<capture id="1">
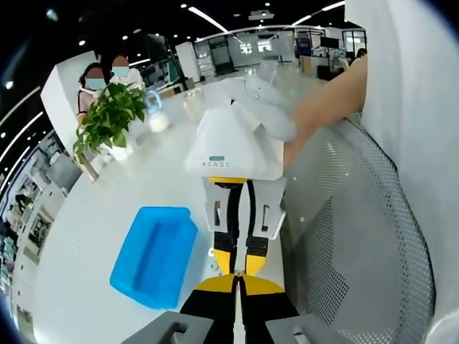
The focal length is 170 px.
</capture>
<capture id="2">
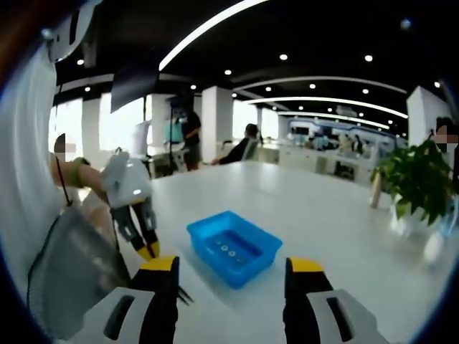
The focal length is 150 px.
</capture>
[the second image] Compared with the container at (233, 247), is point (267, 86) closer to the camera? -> no
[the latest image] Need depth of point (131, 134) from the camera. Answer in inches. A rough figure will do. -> Point (131, 134) lies at roughly 37 in from the camera.
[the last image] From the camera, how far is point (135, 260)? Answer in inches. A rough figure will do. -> Point (135, 260) is at a depth of 10 in.
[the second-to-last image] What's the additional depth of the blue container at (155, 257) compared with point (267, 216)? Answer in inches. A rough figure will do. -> The front-to-back separation from point (267, 216) back to the blue container at (155, 257) is 4 in.
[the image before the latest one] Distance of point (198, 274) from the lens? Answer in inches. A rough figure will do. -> Point (198, 274) sits 9 in from the camera.
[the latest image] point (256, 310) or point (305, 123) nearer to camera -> Of point (256, 310) and point (305, 123), the lower depth value goes to point (256, 310).
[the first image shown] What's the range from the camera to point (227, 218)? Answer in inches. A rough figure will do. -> The depth of point (227, 218) is 7 in.
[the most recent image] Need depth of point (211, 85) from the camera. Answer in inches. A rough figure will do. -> The camera sees point (211, 85) at a depth of 150 in.
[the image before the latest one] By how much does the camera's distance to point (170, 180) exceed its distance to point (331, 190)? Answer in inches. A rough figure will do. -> The front-to-back separation from point (331, 190) back to point (170, 180) is 8 in.
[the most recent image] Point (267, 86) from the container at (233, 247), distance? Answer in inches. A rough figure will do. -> The distance of point (267, 86) from the container at (233, 247) is about 192 in.
